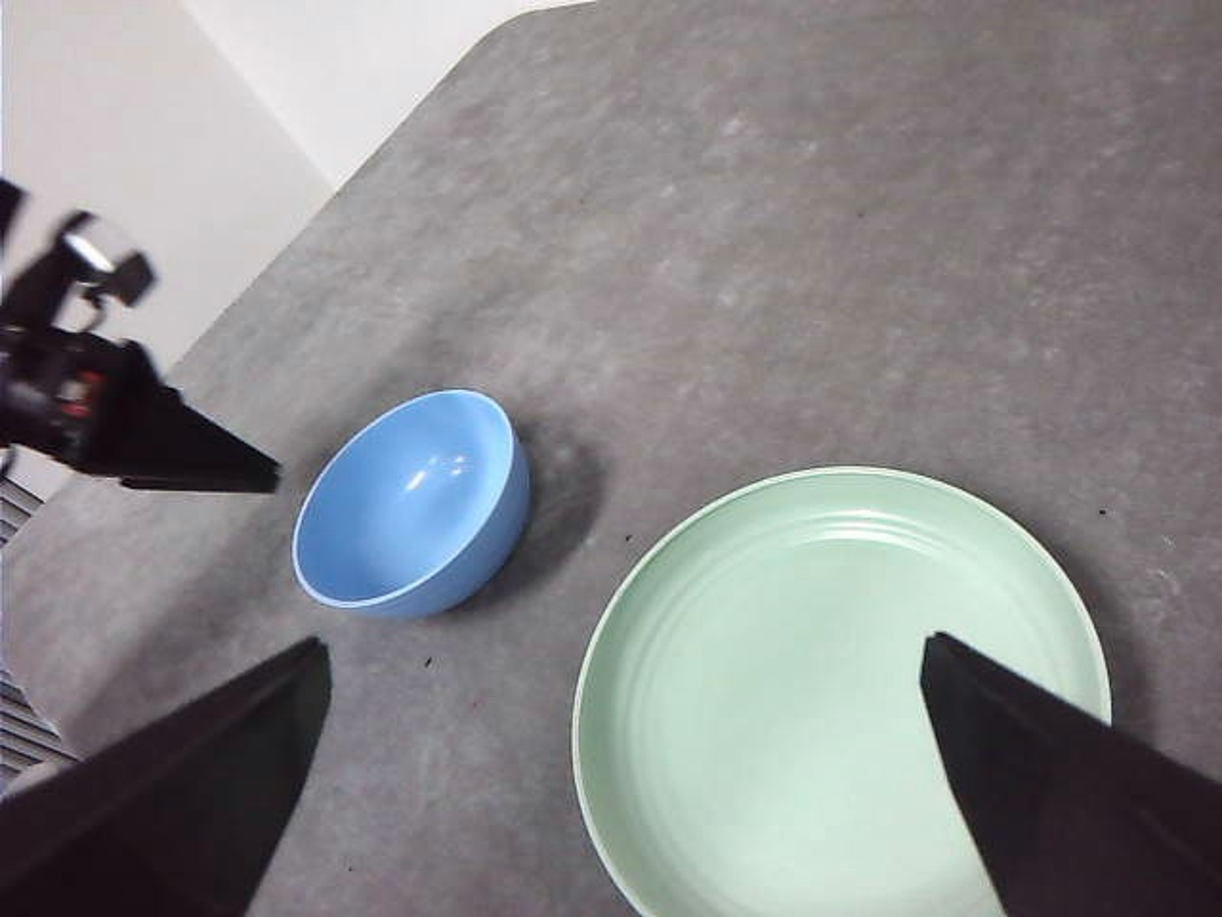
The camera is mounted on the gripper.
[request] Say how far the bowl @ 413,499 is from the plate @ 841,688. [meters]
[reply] about 0.275 m
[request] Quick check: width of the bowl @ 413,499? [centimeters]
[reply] about 12.9 cm
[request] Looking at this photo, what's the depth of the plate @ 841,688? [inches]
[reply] about 13.4 in
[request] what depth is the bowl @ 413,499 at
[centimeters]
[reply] about 50.5 cm
